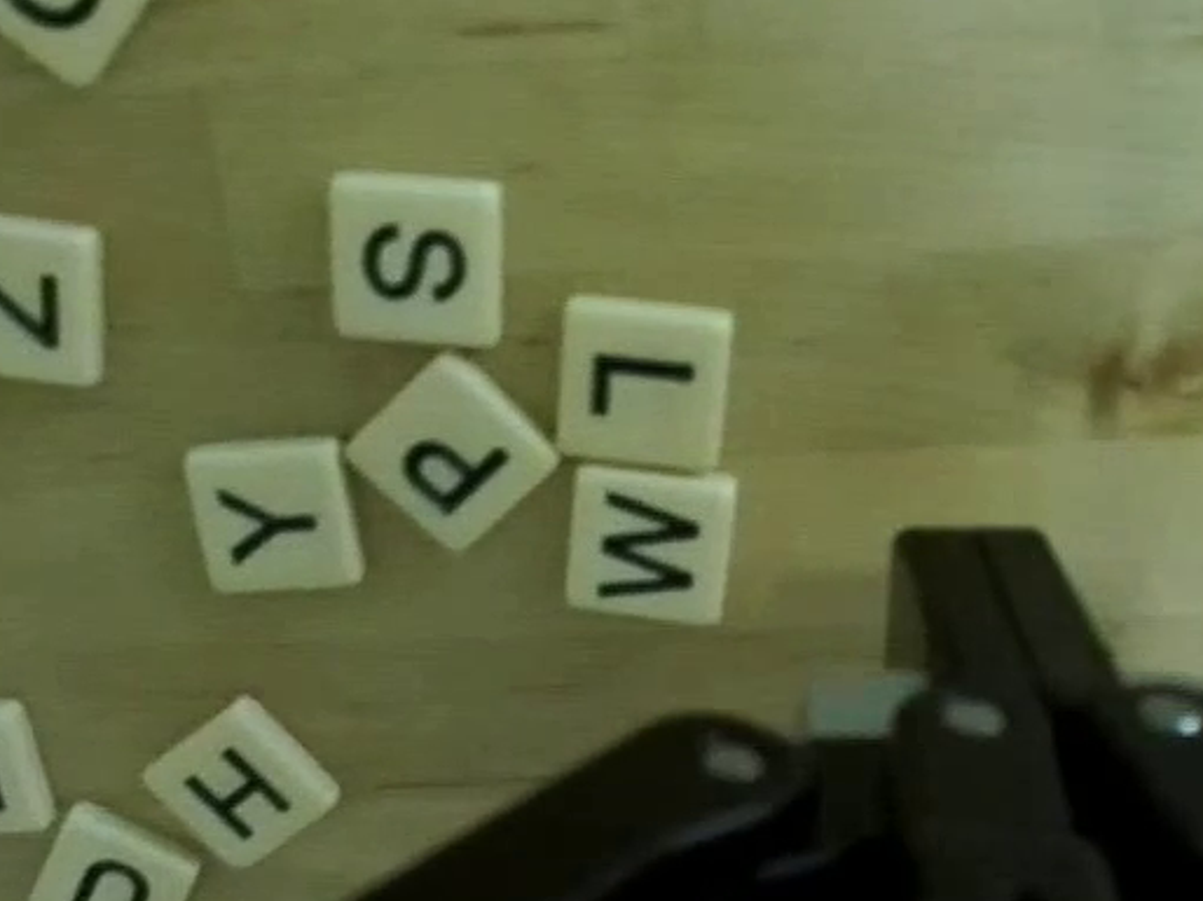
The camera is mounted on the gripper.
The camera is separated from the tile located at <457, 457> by 19.9 cm.
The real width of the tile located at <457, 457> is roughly 1.9 cm.
